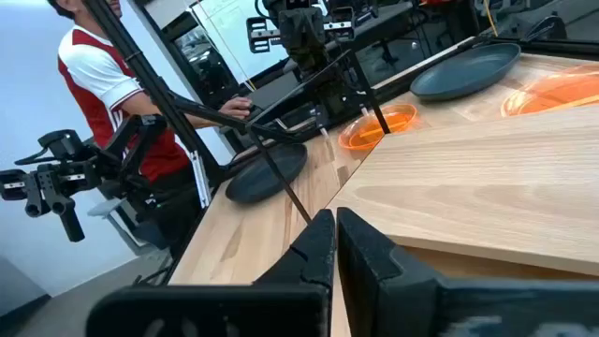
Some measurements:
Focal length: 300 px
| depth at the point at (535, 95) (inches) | 17 |
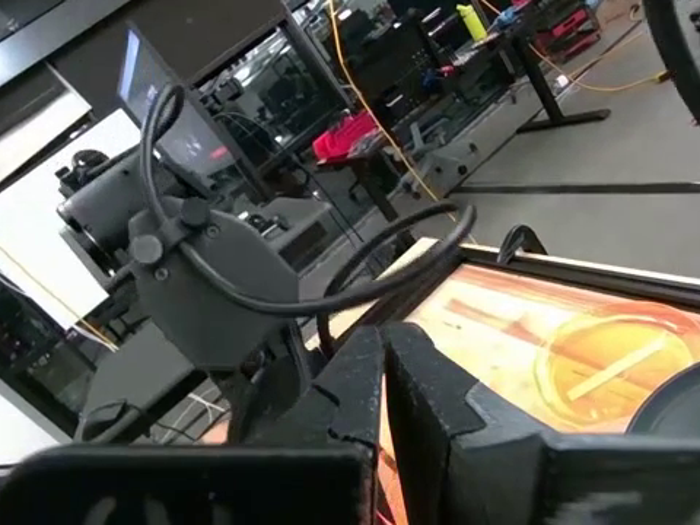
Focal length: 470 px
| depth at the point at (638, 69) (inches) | 140 |
